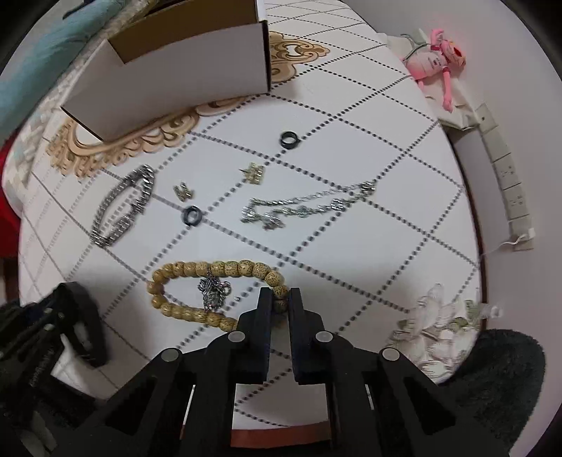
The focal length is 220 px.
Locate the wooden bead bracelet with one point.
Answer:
[214, 271]

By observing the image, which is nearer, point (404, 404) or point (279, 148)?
point (404, 404)

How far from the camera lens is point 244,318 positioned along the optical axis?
97 mm

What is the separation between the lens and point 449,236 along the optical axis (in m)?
0.132

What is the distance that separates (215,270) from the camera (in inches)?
5.13

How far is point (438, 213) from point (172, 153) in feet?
0.697

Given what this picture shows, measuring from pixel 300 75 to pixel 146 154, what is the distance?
0.151 m

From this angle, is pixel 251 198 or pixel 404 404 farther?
pixel 251 198

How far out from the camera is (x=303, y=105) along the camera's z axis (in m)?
0.149

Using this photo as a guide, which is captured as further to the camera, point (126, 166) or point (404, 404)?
point (126, 166)

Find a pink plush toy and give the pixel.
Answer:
[439, 60]

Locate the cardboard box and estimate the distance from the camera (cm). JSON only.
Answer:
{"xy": [169, 81], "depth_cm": 11.7}

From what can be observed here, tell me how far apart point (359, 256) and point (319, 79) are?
157 mm

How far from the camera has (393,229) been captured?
13.4 centimetres

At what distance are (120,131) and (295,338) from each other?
230 mm

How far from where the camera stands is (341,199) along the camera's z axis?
0.137 metres

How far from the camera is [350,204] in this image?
137 millimetres

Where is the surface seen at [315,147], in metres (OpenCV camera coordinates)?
(0.026, -0.065, 0.143)

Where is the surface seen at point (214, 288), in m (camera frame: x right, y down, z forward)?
(-0.041, 0.031, 0.131)

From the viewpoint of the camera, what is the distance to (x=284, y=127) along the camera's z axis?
0.146m
